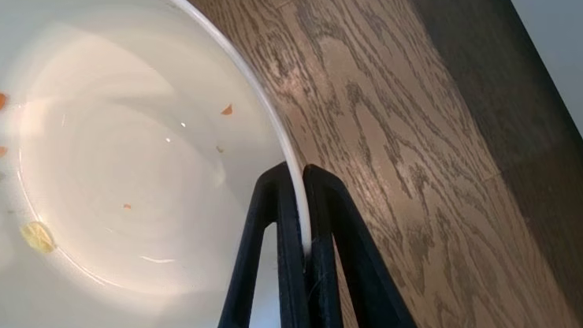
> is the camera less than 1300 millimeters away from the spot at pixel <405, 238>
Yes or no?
yes
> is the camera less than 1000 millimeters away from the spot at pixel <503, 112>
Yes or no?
yes
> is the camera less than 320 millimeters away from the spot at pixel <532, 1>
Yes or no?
no
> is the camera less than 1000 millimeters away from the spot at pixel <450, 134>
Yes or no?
yes
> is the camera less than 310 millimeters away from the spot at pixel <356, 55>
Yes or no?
no
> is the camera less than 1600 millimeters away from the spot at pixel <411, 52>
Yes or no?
yes
